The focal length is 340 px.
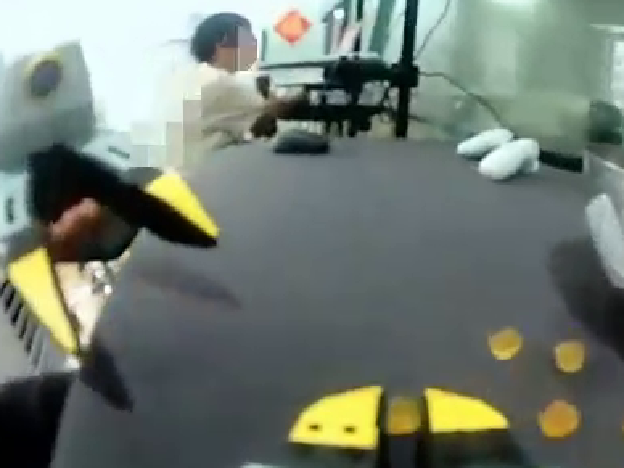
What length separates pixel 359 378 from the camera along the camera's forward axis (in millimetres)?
130

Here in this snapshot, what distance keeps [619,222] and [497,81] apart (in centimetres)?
86.9

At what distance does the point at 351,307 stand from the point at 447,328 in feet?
0.17

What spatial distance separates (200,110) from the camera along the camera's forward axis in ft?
4.04

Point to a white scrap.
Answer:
(611, 243)

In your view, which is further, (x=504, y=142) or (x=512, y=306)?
(x=504, y=142)

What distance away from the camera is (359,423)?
0.254 ft

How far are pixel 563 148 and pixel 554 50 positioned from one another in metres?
0.24

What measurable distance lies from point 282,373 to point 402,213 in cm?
19.9

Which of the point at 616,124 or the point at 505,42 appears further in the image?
the point at 505,42

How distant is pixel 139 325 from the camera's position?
16.6 centimetres

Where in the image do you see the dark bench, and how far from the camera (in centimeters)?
[275,264], 22.0 centimeters

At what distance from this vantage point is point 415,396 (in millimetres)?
118

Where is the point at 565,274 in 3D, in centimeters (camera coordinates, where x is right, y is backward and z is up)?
(17.1, -18.4, -2.9)

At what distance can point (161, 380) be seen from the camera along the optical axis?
132 millimetres

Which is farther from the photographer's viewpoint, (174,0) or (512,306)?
(174,0)

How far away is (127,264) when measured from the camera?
225mm

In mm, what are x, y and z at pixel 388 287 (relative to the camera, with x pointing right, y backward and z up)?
(43, -190, -31)

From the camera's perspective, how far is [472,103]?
0.92 metres
